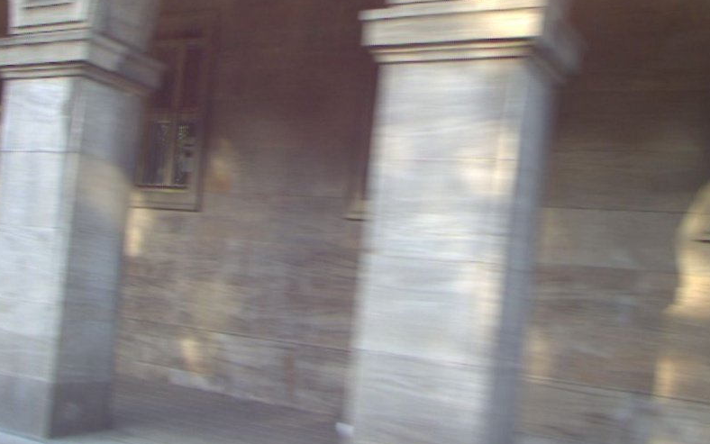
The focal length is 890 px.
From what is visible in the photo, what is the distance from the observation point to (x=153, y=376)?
35.7 feet

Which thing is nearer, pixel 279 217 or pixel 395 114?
pixel 395 114

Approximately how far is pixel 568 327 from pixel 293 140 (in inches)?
149

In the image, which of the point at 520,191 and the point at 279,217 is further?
the point at 279,217

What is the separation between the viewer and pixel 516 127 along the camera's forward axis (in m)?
5.43

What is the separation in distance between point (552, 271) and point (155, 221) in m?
5.11

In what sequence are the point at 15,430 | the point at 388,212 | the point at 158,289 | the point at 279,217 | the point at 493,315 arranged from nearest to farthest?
1. the point at 493,315
2. the point at 388,212
3. the point at 15,430
4. the point at 279,217
5. the point at 158,289

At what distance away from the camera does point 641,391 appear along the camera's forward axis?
26.7ft

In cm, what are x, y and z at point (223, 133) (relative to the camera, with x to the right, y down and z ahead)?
(-161, -101, 1086)

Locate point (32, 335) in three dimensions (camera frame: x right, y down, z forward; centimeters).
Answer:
(-265, 90, 715)

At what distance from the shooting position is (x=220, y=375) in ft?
34.1

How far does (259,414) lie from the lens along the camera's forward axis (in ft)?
30.7

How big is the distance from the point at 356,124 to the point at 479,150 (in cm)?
456

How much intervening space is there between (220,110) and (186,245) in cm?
163

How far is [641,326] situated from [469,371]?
3522mm

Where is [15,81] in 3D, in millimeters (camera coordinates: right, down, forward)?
(-2885, -1138, 7574)

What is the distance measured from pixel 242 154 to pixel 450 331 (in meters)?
5.73

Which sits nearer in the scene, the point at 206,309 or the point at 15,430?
the point at 15,430

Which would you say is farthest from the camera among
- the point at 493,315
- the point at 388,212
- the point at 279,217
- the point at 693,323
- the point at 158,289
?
the point at 158,289

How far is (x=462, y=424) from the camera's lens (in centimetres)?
533

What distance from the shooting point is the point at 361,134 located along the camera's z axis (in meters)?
9.89

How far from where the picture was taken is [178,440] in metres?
7.52

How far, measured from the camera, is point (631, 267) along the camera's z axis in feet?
27.4
